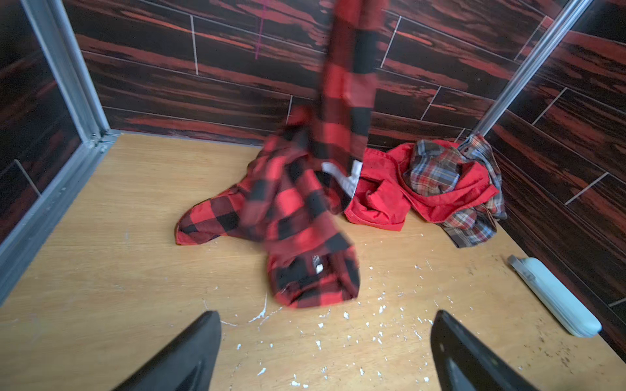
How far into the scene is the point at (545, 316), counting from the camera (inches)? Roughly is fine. 20 inches
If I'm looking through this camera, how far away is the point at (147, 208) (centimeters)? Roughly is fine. 42 centimeters
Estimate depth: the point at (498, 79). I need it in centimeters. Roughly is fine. 70 centimeters
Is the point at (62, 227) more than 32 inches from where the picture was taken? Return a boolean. False
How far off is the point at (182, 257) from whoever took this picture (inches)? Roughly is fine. 15 inches
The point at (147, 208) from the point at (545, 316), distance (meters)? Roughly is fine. 0.90 meters
